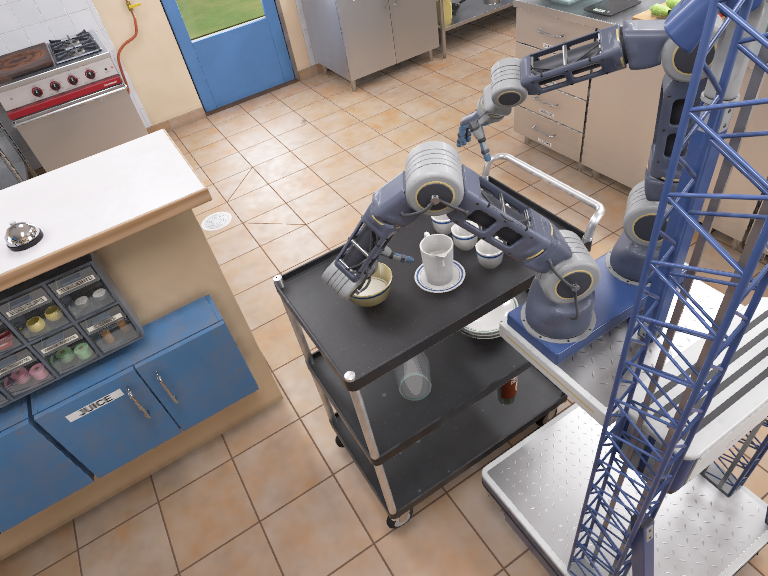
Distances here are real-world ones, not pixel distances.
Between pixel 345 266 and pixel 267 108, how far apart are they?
3.769 metres

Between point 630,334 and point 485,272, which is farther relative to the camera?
point 485,272

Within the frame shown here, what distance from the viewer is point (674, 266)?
64.4 cm

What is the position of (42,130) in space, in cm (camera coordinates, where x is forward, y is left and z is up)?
(328.4, 212.3, 97.9)

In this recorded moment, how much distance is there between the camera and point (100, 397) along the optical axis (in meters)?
1.560

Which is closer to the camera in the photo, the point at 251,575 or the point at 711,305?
the point at 711,305

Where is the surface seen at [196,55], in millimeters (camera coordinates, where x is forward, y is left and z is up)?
(4260, 1512, 1875)

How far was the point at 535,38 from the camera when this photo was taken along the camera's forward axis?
285.5 cm

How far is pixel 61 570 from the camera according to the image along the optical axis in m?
1.856

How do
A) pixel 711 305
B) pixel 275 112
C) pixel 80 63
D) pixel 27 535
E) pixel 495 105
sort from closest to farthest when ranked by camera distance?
pixel 495 105 → pixel 711 305 → pixel 27 535 → pixel 80 63 → pixel 275 112

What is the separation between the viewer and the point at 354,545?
177.0 centimetres

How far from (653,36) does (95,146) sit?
3.542 m

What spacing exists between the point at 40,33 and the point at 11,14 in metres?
0.180

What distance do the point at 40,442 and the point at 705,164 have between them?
1.783m

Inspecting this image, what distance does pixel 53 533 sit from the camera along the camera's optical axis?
1.961 meters

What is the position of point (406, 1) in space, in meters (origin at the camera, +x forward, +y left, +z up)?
(4.150, -0.177, 2.251)

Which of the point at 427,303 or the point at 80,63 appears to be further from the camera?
the point at 80,63

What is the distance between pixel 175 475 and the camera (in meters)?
2.060

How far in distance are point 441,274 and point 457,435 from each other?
75.0 centimetres

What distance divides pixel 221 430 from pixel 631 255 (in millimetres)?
1687

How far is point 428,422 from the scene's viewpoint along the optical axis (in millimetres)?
1494

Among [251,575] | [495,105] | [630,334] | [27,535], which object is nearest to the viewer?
[630,334]

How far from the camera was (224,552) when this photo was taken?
5.962 ft
